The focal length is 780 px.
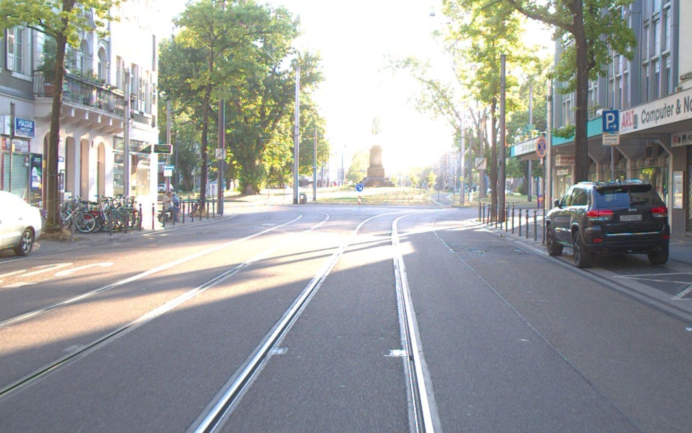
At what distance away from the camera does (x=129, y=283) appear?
1302cm

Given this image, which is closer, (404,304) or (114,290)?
(404,304)

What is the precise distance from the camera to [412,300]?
11100 millimetres

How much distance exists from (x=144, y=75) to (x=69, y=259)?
27.8 metres

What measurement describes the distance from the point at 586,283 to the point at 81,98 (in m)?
27.7

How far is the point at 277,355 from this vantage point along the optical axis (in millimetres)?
7431

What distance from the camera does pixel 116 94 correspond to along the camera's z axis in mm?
35862

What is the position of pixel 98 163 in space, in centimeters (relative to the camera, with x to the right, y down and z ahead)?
(-1143, -235, 3714)

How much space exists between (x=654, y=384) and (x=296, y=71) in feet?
235

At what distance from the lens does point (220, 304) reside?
1061cm

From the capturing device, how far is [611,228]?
1593 centimetres

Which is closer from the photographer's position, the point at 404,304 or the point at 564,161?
the point at 404,304

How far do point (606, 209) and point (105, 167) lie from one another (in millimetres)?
28114

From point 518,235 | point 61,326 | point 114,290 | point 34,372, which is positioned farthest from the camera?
point 518,235

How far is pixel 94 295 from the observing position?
38.4 feet

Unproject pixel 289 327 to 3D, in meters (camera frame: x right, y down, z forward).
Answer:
(-0.65, 1.23, 9.25)

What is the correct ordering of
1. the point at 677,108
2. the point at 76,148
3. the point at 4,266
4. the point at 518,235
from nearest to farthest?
the point at 4,266, the point at 677,108, the point at 518,235, the point at 76,148

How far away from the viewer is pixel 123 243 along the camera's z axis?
2324 centimetres

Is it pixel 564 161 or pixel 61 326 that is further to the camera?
pixel 564 161

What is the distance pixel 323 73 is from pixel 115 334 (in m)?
71.2

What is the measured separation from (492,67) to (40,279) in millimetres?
29598

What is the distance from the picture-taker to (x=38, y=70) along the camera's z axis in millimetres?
30484

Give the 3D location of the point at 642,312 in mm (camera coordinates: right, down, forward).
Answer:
(3962, 1223, 10288)
